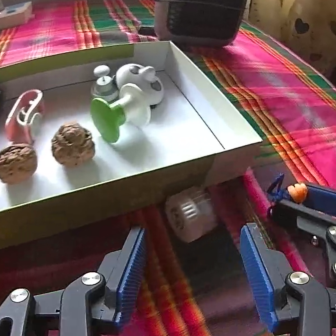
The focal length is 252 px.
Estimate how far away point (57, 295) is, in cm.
7.0
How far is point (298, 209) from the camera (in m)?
0.137
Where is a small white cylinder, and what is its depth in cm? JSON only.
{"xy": [190, 215], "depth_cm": 12.1}
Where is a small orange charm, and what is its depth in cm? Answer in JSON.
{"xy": [299, 192], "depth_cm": 15.2}
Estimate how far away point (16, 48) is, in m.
0.240
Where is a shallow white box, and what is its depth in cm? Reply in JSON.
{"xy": [237, 154], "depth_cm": 14.9}
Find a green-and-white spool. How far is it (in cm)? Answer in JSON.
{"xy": [117, 111], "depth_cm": 15.8}
